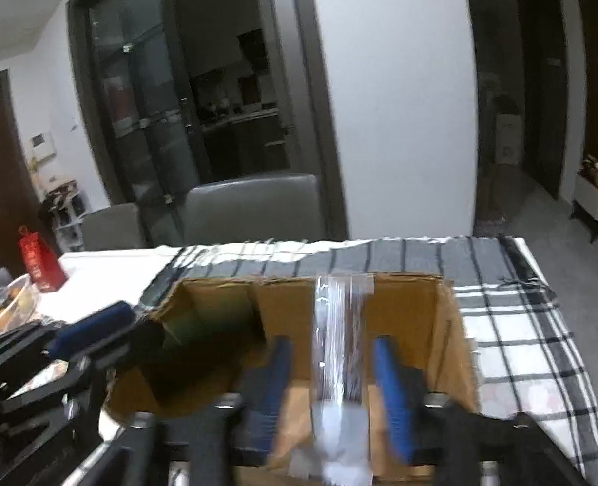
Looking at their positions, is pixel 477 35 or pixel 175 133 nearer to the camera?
pixel 175 133

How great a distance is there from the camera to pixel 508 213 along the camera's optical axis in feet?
6.06

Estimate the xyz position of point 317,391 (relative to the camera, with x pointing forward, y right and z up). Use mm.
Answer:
(108, 6, -58)

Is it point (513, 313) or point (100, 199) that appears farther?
point (100, 199)

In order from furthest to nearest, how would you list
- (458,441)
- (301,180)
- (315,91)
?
(315,91) → (301,180) → (458,441)

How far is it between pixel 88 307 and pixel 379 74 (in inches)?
47.66

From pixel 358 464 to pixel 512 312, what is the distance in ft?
1.15

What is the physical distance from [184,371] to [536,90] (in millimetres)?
3311

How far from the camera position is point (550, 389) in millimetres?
210

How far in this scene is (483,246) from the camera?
0.45m

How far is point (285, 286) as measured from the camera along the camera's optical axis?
0.774 ft

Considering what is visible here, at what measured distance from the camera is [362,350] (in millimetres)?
123

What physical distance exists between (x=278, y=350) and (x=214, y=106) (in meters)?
4.00

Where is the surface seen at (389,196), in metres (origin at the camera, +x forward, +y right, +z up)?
(1.282, 0.396, 0.211)

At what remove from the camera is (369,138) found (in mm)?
1170

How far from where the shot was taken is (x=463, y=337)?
0.15 metres

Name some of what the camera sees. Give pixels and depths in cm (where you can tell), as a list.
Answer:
- open cardboard box [455, 317]: 16.7 cm
- checked cloth [524, 317]: 30.6 cm
- glass bowl [7, 302]
- red bag [38, 261]

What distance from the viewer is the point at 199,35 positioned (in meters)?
2.90
